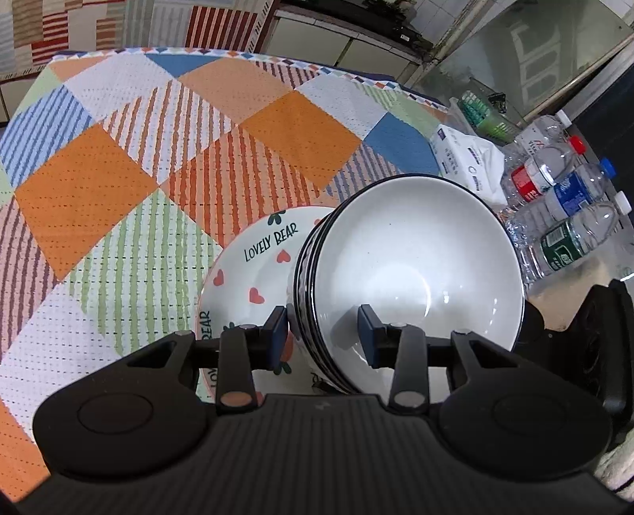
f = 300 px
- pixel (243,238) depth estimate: 7.8 in.
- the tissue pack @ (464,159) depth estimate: 15.1 in.
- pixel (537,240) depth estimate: 14.8 in.
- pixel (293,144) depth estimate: 13.0 in.
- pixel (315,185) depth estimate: 12.4 in.
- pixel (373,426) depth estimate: 2.0 in.
